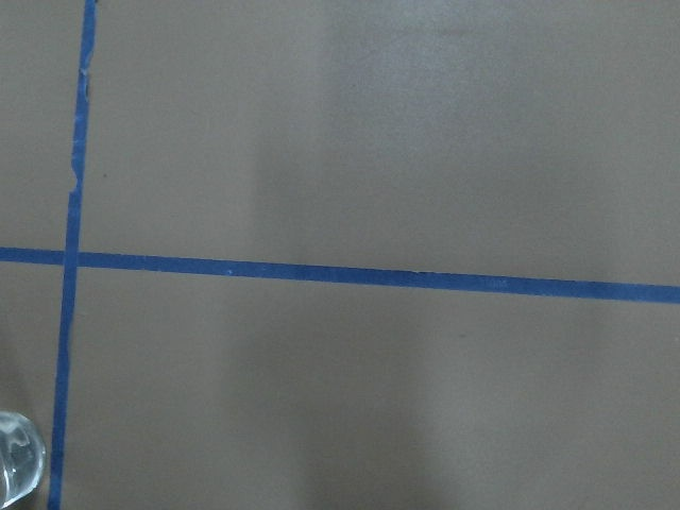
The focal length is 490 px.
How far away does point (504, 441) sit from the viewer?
29.4 cm

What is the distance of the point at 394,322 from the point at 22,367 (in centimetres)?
25.7

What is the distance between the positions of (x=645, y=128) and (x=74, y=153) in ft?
1.19

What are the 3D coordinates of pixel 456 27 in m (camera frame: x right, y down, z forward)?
(0.071, -0.139, 0.302)

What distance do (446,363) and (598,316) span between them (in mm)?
93

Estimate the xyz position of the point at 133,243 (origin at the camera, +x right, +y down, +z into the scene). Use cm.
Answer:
(-13.9, -0.6, 32.8)

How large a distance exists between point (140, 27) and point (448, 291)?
0.27 metres

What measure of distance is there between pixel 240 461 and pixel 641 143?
312 millimetres

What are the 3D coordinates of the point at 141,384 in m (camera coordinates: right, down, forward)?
(-0.132, 0.087, 0.325)

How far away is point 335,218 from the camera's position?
310mm

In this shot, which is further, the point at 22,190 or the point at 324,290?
the point at 22,190

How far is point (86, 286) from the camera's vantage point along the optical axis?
13.08 inches

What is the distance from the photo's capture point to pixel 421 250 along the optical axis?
0.993ft

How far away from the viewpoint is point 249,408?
12.41 inches

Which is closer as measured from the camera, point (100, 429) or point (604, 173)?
point (604, 173)

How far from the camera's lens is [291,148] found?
0.32 meters

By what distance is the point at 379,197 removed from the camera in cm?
30.7

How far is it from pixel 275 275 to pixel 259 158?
0.250 ft

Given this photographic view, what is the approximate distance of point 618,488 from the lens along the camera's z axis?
285 millimetres

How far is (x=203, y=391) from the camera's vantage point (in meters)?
0.32
